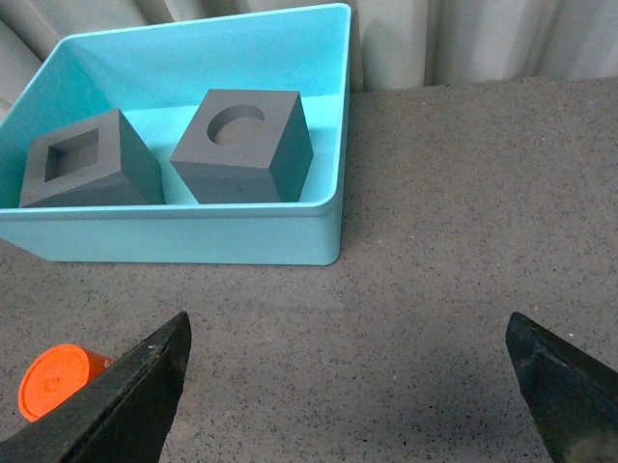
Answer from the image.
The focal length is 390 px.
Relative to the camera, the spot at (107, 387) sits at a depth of 7.0 centimeters.
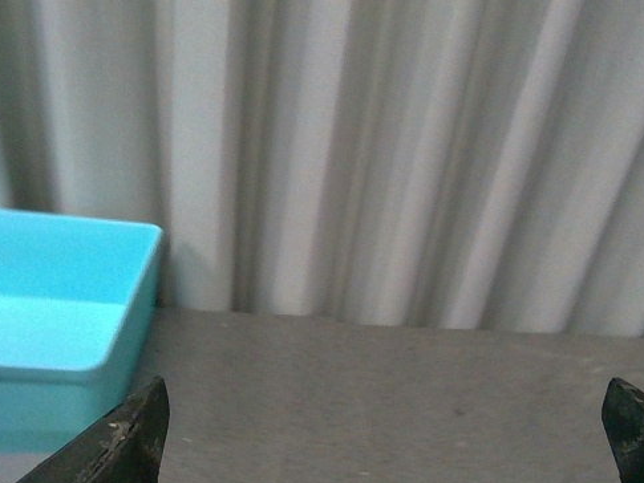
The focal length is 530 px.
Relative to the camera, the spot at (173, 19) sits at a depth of 50.5 centimeters.
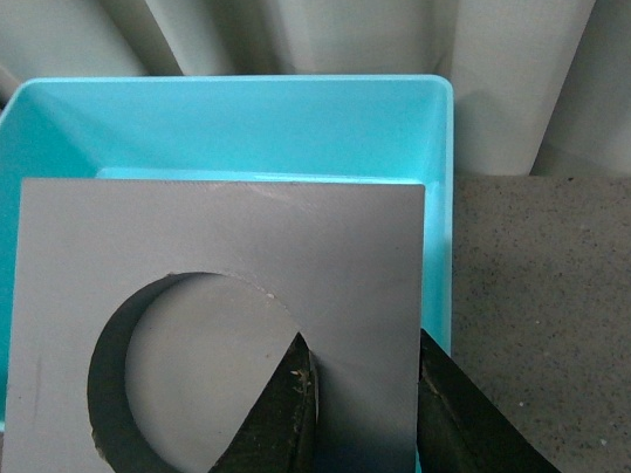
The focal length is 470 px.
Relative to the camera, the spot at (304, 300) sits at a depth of 9.0 centimeters.
